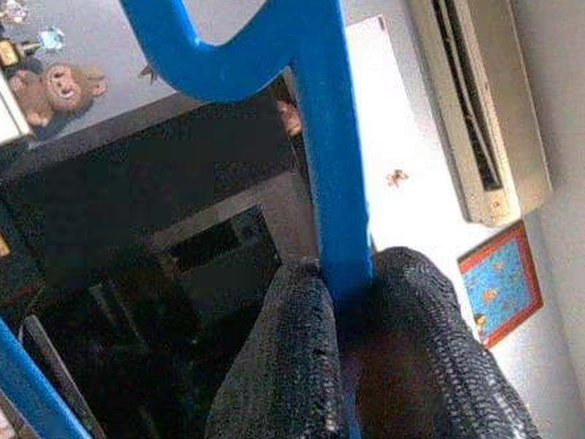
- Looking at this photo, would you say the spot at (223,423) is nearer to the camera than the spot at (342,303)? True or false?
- true
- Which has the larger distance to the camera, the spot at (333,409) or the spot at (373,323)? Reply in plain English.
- Of the spot at (333,409) and the spot at (373,323), the one with the larger depth is the spot at (373,323).
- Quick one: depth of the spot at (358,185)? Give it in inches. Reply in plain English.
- The photo places the spot at (358,185) at a depth of 3.1 inches.
